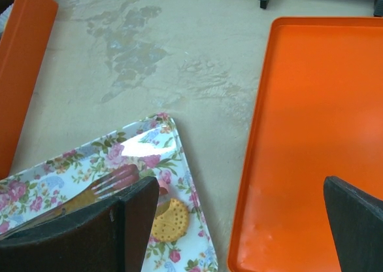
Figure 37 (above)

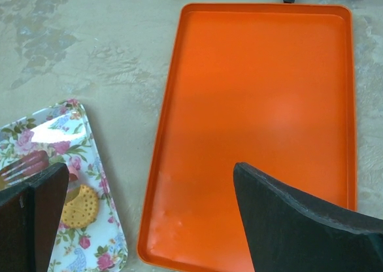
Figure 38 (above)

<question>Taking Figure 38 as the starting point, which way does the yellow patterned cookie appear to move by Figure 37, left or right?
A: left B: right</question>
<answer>B</answer>
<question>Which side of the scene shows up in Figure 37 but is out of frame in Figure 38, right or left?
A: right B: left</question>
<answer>B</answer>
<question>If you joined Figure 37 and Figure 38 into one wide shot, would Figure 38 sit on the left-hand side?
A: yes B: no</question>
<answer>B</answer>
